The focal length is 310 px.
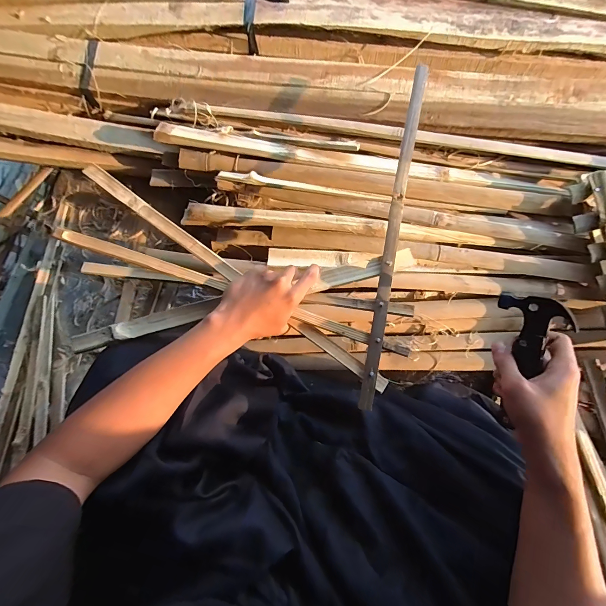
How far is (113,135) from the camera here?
640 mm

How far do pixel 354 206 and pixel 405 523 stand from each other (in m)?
0.469

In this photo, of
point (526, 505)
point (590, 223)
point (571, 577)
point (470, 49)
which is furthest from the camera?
point (470, 49)

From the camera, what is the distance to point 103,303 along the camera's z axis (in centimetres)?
66.3

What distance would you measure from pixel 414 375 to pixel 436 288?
175 millimetres

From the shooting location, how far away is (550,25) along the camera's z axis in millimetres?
556

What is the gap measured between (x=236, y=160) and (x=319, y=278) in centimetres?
30.1

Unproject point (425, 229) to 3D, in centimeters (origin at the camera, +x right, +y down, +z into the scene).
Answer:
(20.8, -12.5, 52.9)

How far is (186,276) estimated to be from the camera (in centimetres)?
42.2

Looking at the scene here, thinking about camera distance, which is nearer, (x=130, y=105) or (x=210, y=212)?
(x=210, y=212)

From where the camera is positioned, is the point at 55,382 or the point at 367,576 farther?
the point at 55,382

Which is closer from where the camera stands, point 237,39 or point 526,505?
point 526,505

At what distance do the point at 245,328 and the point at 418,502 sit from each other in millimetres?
306

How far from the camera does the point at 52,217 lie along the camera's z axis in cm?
73.3

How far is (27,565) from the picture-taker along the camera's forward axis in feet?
0.753

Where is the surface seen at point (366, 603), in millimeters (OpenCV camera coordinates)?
(69, 328, 340)

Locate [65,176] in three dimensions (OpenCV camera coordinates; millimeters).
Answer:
(-566, -301, 742)

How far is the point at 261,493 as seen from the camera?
1.325 feet

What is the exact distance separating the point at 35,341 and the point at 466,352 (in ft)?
2.676

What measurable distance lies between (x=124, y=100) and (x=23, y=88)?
26.0 centimetres

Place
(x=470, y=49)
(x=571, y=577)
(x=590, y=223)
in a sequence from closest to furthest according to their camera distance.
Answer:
(x=571, y=577) < (x=590, y=223) < (x=470, y=49)

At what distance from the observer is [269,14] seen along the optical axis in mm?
590

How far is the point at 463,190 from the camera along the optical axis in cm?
51.1
